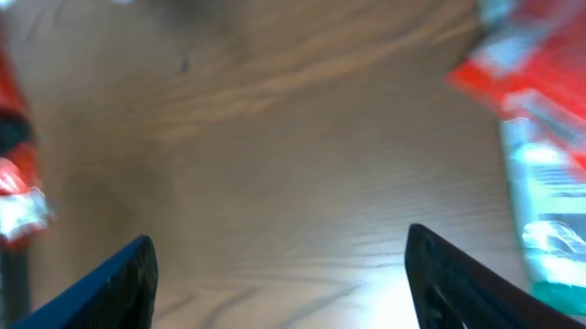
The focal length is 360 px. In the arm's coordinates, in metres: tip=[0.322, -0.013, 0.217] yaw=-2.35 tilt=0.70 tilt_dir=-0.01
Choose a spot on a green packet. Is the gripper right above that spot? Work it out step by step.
Green packet: at (571, 211)
Going straight down, the gripper lands at: (415, 184)
Offset right in the image ≈ 0.098 m
Offset up in the image ≈ -0.011 m
Image right, in the arm's axes = (cos(yaw), sin(yaw)) = (cos(-2.35), sin(-2.35)) = (-0.703, -0.711)
Image up, in the arm's axes = (-sin(yaw), cos(yaw)) = (0.711, -0.703)
Move = offset right × image right + offset up × image up = 0.098 × (-0.703, -0.711) + (-0.011) × (0.711, -0.703) = (-0.077, -0.062) m
Goal = tip + move = (0.322, -0.013) + (-0.077, -0.062) = (0.245, -0.075) m
Distance to move = √((-0.077)² + (-0.062)²) = 0.099 m
Lined up (within 0.02 m)? 0.099 ≥ 0.02, so no
